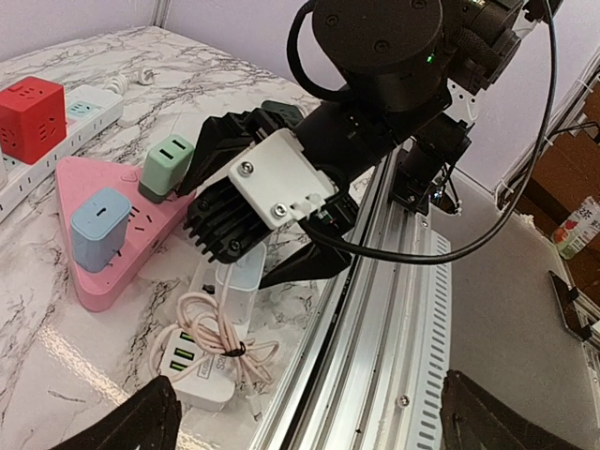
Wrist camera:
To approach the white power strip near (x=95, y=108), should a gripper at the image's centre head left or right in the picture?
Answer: Left
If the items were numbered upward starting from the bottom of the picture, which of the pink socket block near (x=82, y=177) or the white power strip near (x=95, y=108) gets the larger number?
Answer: The white power strip
